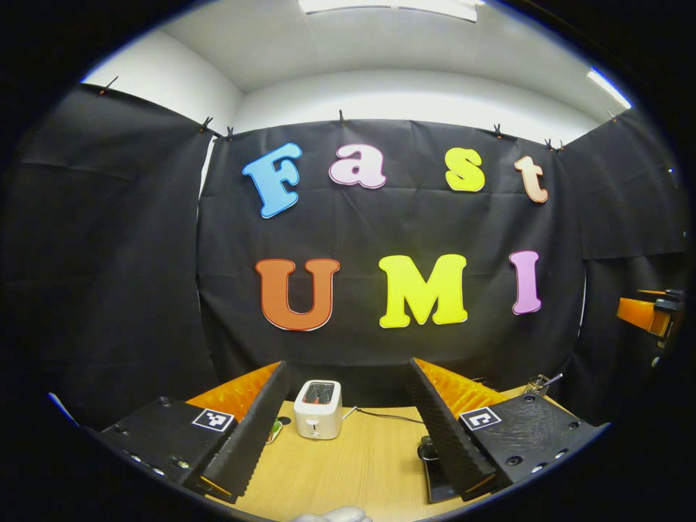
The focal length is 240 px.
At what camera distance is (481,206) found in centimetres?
82.3

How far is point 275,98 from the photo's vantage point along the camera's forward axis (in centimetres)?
121.1

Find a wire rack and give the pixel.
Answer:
(540, 382)

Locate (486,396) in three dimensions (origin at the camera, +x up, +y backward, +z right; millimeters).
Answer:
(-72, -77, 65)

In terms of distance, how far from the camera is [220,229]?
2.728 feet

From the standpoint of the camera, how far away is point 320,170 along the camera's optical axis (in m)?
0.87

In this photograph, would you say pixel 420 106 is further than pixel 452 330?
Yes

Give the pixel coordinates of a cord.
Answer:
(390,416)

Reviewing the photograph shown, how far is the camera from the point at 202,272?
80.3cm

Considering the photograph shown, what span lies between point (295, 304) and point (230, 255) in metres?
0.34

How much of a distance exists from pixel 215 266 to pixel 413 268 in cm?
75.9

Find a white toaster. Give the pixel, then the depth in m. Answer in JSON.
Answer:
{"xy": [317, 410], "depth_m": 0.474}

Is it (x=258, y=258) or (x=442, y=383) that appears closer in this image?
(x=442, y=383)

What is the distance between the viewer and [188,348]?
0.64 metres

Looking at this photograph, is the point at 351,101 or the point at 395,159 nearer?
the point at 395,159

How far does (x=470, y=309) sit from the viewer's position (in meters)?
0.78

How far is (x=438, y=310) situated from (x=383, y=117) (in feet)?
3.72

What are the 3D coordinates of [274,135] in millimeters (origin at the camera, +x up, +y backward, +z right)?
(669, -900, -346)

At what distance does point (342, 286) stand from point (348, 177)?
488 mm

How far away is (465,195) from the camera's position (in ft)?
2.73
